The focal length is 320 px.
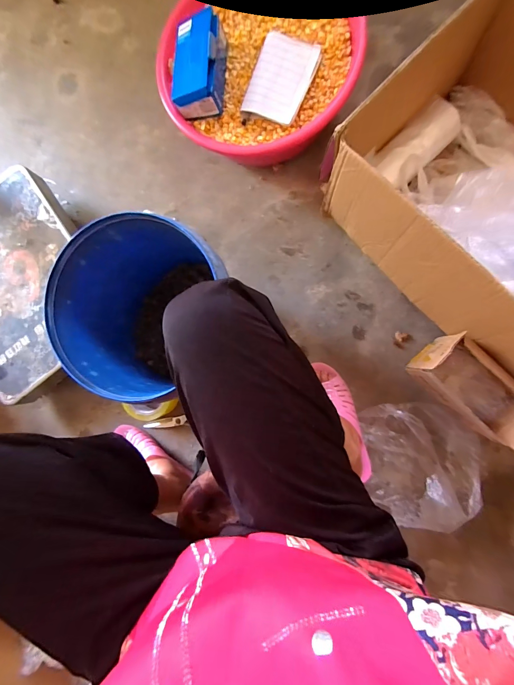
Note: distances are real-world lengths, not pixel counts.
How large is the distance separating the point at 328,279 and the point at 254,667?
585 mm

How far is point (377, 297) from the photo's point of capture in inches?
24.37

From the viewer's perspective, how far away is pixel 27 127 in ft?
2.515

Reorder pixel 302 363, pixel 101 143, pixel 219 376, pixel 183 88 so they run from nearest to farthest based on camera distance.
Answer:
pixel 219 376, pixel 302 363, pixel 183 88, pixel 101 143

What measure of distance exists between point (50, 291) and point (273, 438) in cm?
38.0

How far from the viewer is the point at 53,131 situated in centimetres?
76.9

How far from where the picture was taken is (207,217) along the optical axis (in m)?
0.690

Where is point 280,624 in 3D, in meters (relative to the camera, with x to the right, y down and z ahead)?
(0.012, 0.149, 0.167)

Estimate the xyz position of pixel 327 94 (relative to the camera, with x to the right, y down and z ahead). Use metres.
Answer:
(0.124, -0.436, 0.553)

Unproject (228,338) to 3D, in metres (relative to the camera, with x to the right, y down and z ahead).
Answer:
(-0.026, -0.004, 0.281)

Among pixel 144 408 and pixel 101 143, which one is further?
pixel 101 143

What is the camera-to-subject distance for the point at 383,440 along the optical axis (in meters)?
0.597

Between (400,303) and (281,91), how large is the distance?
435mm

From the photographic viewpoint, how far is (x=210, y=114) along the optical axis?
0.564 meters

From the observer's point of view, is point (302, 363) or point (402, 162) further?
point (402, 162)

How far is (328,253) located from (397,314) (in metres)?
0.182

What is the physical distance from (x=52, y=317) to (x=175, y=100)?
42.0 cm

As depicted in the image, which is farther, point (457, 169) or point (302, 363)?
point (457, 169)

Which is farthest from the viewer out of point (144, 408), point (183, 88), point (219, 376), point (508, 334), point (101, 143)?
point (101, 143)

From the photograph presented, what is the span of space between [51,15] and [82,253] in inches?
30.53

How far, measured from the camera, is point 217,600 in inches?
7.58

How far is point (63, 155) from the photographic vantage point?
2.520 feet

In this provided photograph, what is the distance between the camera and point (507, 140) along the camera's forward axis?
55.7 cm
